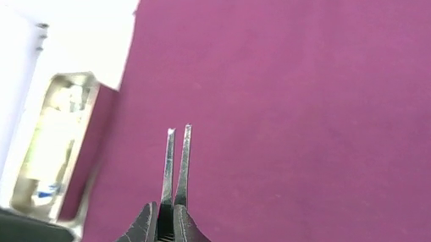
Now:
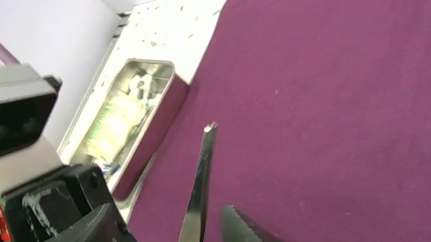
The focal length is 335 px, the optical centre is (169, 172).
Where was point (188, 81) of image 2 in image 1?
[115, 87]
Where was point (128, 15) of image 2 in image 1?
[47, 26]
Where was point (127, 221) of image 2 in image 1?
[81, 237]
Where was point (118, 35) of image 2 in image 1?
[40, 48]
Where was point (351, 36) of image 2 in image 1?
[257, 21]
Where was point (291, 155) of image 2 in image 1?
[220, 146]
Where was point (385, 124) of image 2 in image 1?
[298, 103]
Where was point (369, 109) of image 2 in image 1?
[282, 91]
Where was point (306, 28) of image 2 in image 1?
[216, 18]
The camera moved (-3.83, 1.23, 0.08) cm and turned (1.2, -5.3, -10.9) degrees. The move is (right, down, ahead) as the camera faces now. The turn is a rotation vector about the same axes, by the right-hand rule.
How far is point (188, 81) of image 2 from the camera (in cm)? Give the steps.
Match in image 1: (115, 87)
Lens distortion: small
With the camera's turn undone = (115, 87) rotated by (-1.2, 5.3, 10.9) degrees = (163, 89)
Disparity in x = 163 - 188 = -25 px
Pixels from centre = 163 - 169 = -6 px
Depth = (focal length · move right - pixels from centre · move ahead) / disparity = (335 · (-3.83) - (-6) · 0.08) / (-25) = (-1283.05 - (-0.48)) / (-25) = -1282.57 / (-25) = 51.3 cm
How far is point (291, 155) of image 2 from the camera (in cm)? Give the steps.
Match in image 1: (220, 146)
Lens distortion: small
With the camera's turn undone = (220, 146) rotated by (-1.2, 5.3, 10.9) degrees = (255, 166)
Disparity in x = 255 - 291 = -36 px
Pixels from centre = 255 - 169 = 86 px
Depth = (focal length · move right - pixels from centre · move ahead) / disparity = (335 · (-3.83) - 86 · 0.08) / (-36) = (-1283.05 - 6.88) / (-36) = -1289.93 / (-36) = 35.8 cm
